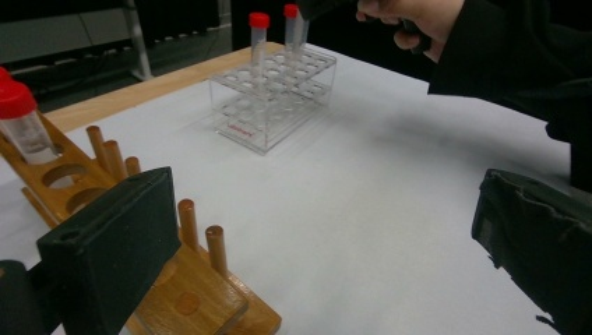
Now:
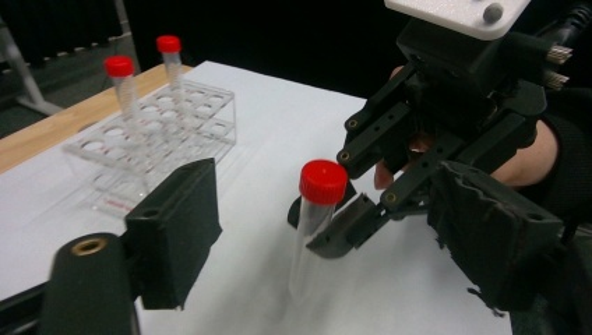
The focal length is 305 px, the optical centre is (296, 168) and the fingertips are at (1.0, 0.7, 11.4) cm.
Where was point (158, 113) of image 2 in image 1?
[276, 65]
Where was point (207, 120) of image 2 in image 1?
[311, 77]
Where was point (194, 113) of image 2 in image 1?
[304, 69]
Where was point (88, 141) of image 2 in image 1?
[227, 75]
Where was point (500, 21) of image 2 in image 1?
out of view
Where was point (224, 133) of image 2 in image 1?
[320, 93]
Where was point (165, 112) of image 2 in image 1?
[281, 65]
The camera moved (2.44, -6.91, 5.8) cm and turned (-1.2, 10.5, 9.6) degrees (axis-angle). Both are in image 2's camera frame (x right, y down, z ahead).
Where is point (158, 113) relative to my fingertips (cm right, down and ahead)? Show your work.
In image 1: (276, 65)
Lens distortion: small
Corrected for the turn = (276, 65) rotated by (1.2, -10.5, -9.6) degrees = (200, 64)
Disparity in y = 64 - 113 = -49 px
Pixels from centre = 64 - 168 = -104 px
Depth = (focal length · move down - pixels from centre · move ahead) / disparity = (305 · (-6.91) - (-104) · 5.8) / (-49) = (-2107.55 - (-603.2)) / (-49) = -1504.35 / (-49) = 30.7 cm
Right of the camera = (x - centre x) · depth / focal length = (158 - 296) · 30.7 / 305 = -13.9 cm
Down from the camera = (y - centre y) · depth / focal length = (113 - 168) · 30.7 / 305 = -5.5 cm
From the fingertips = (right, down, depth) - fingertips = (-13.9, -5.5, 30.7) - (1.0, 0.7, 11.4) = (-14.9, -6.2, 19.3) cm
Would closing now pinch that exact spot? no
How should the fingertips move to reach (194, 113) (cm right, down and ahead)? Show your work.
In image 1: (304, 69)
Lens distortion: small
Corrected for the turn = (304, 69) rotated by (1.2, -10.5, -9.6) degrees = (230, 65)
Disparity in y = 65 - 113 = -48 px
Pixels from centre = 65 - 168 = -103 px
Depth = (focal length · move down - pixels from centre · move ahead) / disparity = (305 · (-6.91) - (-103) · 5.8) / (-48) = (-2107.55 - (-597.4)) / (-48) = -1510.15 / (-48) = 31.5 cm
Right of the camera = (x - centre x) · depth / focal length = (194 - 296) · 31.5 / 305 = -10.5 cm
Down from the camera = (y - centre y) · depth / focal length = (113 - 168) · 31.5 / 305 = -5.7 cm
From the fingertips = (right, down, depth) - fingertips = (-10.5, -5.7, 31.5) - (1.0, 0.7, 11.4) = (-11.5, -6.4, 20.1) cm
Would closing now pinch that exact spot? no
